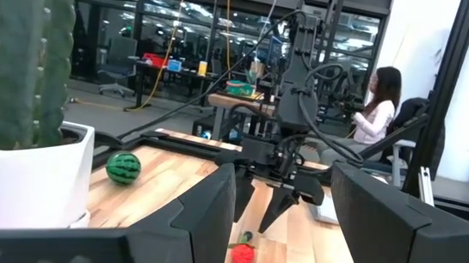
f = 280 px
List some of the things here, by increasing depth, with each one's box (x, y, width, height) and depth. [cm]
1. green watermelon ball: [106, 152, 35, 33]; 51.7 cm
2. green basket: [225, 80, 30, 16]; 238.7 cm
3. yellow cup: [198, 61, 9, 15]; 421.0 cm
4. blue box: [167, 59, 15, 13]; 440.1 cm
5. red box: [143, 53, 23, 15]; 448.5 cm

